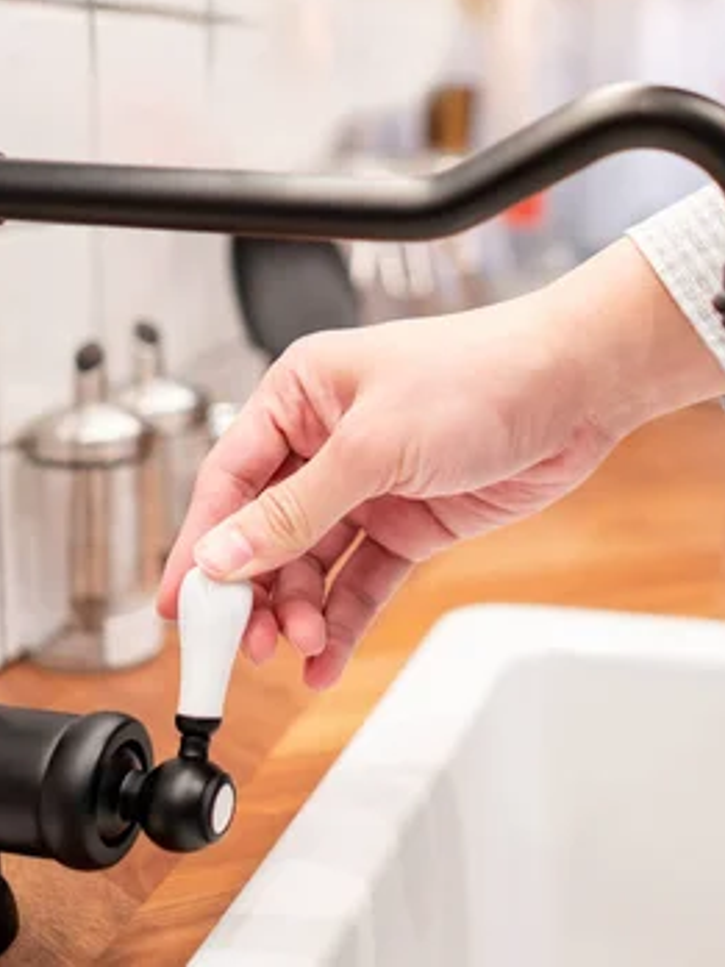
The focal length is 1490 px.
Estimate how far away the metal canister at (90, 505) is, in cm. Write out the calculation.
Edge pixels: (85, 342), (102, 671)
Physical size ≈ 18.4 cm
Size in pixels = √((102 - 85)² + (671 - 342)²) = 329 px
Depth = focal length × physical size / size in pixels = 1490 × 18.4 / 329 = 83.3 cm
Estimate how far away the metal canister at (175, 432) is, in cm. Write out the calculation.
Edge pixels: (141, 320), (167, 548)
Physical size ≈ 13.9 cm
Size in pixels = √((167 - 141)² + (548 - 320)²) = 229 px
Depth = focal length × physical size / size in pixels = 1490 × 13.9 / 229 = 90.4 cm
